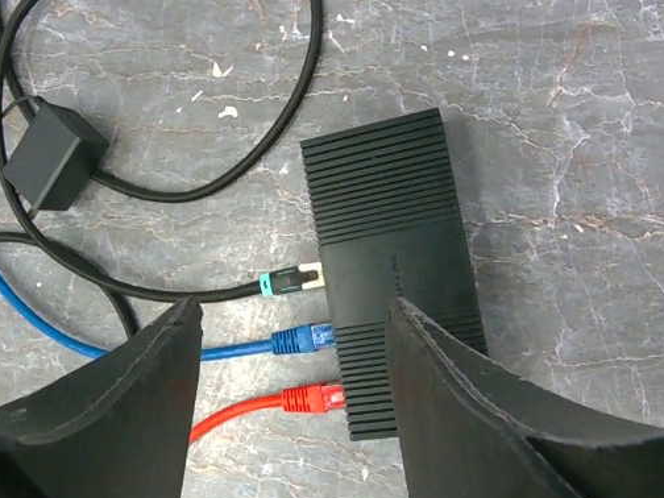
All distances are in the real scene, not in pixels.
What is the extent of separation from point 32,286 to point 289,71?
0.652 feet

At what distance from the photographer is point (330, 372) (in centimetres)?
28.6

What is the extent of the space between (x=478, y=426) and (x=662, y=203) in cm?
22.3

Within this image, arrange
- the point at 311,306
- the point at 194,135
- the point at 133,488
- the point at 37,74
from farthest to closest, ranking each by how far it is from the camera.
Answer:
the point at 37,74, the point at 194,135, the point at 311,306, the point at 133,488

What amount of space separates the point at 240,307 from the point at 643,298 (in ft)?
0.621

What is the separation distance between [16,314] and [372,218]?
0.229 m

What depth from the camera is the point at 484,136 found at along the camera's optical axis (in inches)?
10.80

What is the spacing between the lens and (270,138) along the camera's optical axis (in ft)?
0.971

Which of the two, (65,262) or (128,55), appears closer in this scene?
(65,262)

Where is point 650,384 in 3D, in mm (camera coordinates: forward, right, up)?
(253, 137, -58)

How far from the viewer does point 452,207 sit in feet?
0.820

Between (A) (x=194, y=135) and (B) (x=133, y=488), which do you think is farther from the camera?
(A) (x=194, y=135)

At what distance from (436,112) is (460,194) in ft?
0.142

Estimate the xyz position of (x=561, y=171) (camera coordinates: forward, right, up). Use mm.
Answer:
(265, 104, 35)

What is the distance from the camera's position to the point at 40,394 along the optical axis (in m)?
0.084

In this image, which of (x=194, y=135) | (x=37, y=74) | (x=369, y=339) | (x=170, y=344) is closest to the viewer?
(x=170, y=344)

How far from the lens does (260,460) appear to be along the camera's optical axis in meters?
0.292

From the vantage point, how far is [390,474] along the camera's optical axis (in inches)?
10.87

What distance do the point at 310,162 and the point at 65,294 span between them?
6.77 inches

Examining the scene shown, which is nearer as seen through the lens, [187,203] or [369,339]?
[369,339]

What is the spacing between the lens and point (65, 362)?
1.060 ft

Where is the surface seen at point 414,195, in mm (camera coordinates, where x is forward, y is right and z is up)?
(254, 36, 24)

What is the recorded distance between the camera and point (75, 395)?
3.21 inches
